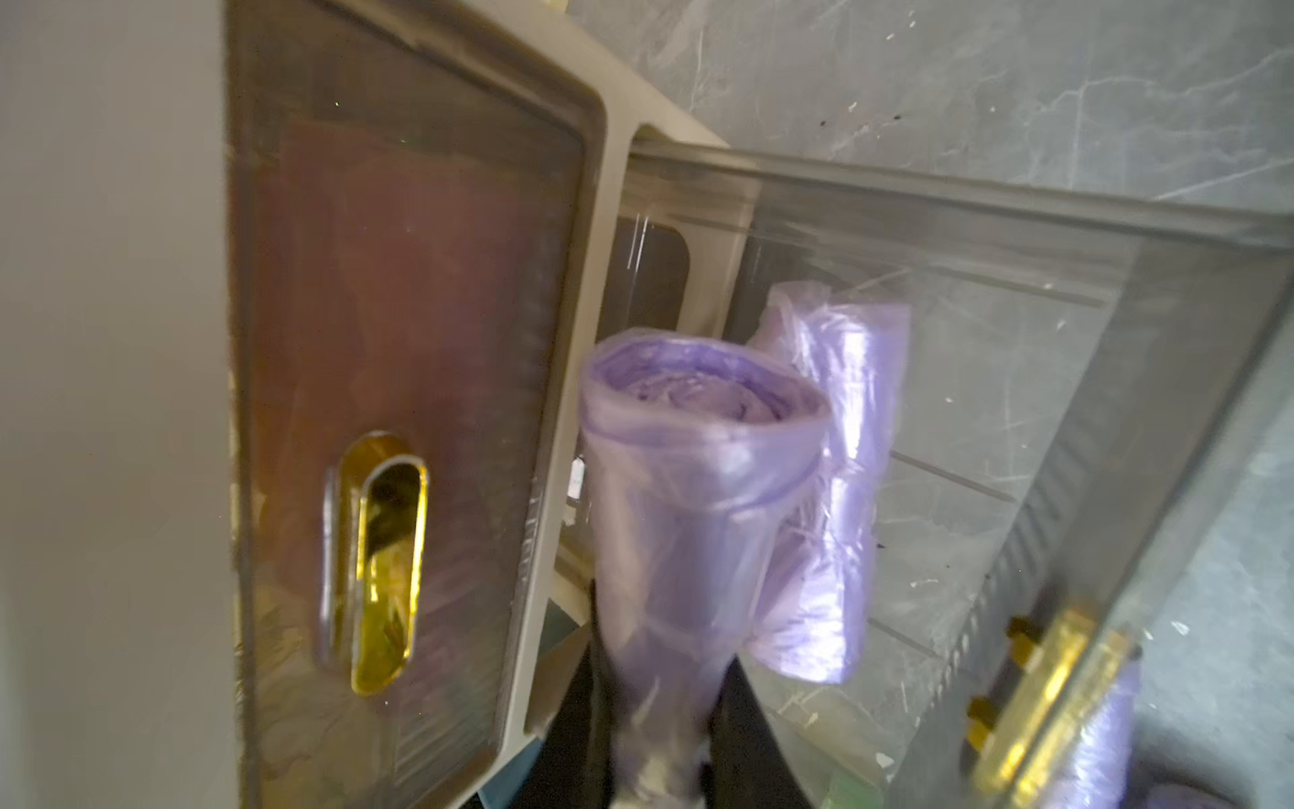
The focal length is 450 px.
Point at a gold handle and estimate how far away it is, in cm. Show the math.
Pixel: (379, 481)
Edges: (362, 696), (384, 433)
Size in the image = sqrt((384 - 362)^2 + (696 - 433)^2) = 264 px
True size ≈ 5.9 cm
Depth = focal length * true size / size in the image = 450 * 5.9 / 264 = 10.1 cm
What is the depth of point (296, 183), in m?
0.07
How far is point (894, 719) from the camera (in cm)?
23.0
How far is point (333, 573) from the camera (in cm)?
9.3
